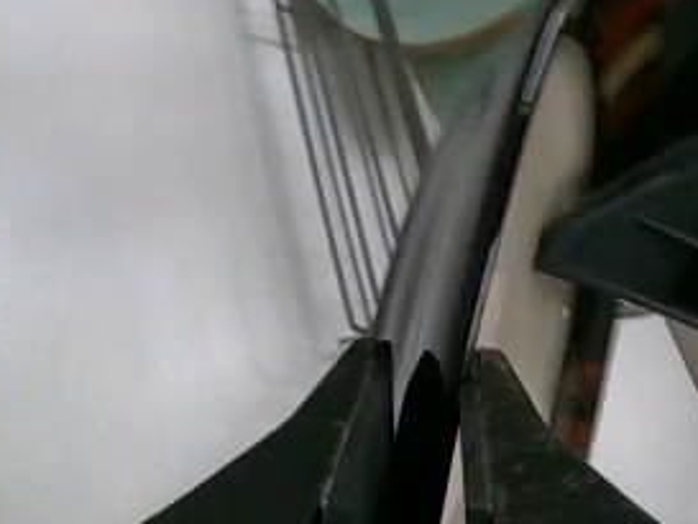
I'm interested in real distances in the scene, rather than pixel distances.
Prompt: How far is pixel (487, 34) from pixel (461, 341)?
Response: approx 0.452 m

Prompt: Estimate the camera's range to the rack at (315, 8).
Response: Depth: 0.620 m.

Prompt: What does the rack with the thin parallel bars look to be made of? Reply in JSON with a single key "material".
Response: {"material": "metal wire"}

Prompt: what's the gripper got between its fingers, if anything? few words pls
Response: a dark, shiny, curved object

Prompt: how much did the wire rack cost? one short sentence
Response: I can't tell the rack's price from a photo.

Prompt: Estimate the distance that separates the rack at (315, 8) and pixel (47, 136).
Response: Around 0.224 m, point to point.

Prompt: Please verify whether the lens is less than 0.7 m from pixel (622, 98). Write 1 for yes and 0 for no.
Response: 1

